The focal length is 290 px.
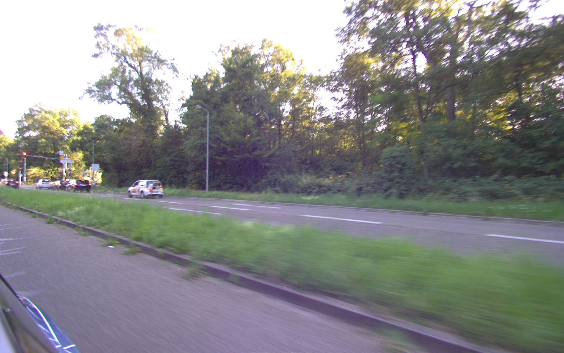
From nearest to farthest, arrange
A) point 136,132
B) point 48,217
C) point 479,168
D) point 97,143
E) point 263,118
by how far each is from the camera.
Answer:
point 48,217
point 479,168
point 263,118
point 136,132
point 97,143

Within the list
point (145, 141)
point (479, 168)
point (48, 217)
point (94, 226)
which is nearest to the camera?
point (94, 226)

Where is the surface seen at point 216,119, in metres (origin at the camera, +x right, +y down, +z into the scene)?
(-5.90, -5.19, 28.19)

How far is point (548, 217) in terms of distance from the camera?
31.7 ft

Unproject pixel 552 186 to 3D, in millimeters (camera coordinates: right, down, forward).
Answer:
(12645, 468, 13459)

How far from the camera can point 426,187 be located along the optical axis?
17382mm

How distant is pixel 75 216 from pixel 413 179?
17.9 m

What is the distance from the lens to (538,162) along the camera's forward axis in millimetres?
15705

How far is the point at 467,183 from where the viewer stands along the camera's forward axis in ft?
52.7

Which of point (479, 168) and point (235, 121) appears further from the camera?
point (235, 121)

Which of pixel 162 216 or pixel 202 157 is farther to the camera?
pixel 202 157

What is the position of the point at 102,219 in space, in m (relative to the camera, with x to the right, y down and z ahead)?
(-5.33, 1.30, 8.91)

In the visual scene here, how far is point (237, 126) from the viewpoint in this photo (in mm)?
25602

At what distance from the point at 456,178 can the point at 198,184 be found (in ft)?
79.4

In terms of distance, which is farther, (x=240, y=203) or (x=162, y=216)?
(x=240, y=203)

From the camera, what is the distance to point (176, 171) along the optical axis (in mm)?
34209

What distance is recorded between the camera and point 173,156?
34448 millimetres

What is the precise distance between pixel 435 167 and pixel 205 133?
1966cm

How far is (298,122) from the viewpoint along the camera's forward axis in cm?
3928

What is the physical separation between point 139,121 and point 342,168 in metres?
30.4

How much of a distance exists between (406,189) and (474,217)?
7061 millimetres

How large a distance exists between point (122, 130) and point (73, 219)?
127 ft

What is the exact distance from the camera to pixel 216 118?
91.6 feet
